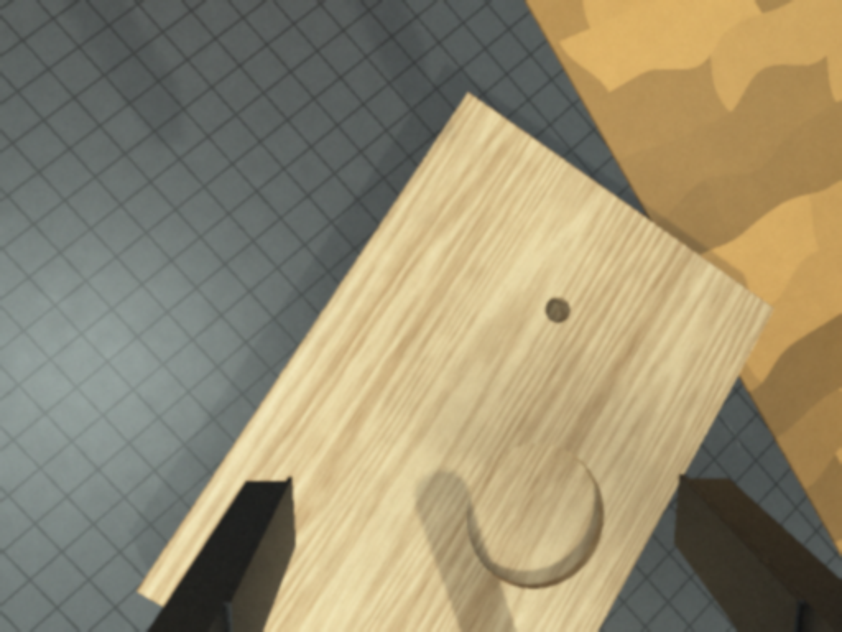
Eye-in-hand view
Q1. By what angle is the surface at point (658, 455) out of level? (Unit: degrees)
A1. 0°

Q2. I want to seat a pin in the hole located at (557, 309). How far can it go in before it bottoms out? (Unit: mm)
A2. 9 mm

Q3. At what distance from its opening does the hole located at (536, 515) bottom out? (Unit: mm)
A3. 4 mm

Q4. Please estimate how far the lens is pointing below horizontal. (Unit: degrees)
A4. 81°

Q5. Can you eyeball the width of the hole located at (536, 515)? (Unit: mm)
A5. 44 mm

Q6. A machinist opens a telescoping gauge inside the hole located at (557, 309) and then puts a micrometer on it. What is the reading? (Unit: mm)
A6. 8 mm

